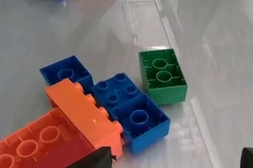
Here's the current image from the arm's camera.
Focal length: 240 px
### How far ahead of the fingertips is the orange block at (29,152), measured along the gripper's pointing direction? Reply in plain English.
Ignoring sideways offset, the orange block at (29,152) is ahead of the fingertips along the tool axis by 3.8 cm.

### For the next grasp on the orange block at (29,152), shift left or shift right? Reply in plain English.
Relative to the gripper, the orange block at (29,152) is on the left.

